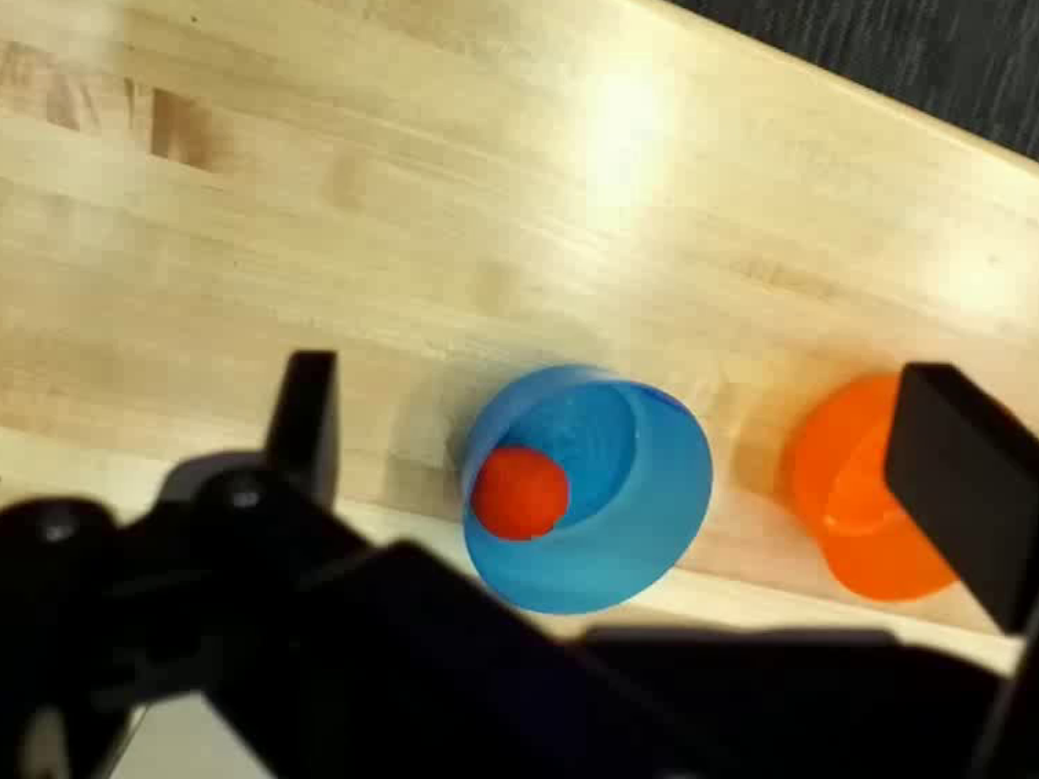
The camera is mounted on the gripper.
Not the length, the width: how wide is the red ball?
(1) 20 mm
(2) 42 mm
(2)
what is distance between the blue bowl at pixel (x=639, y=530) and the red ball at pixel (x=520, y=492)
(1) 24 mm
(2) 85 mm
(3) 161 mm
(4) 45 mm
(2)
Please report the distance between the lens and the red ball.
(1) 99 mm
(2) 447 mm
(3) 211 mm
(2)
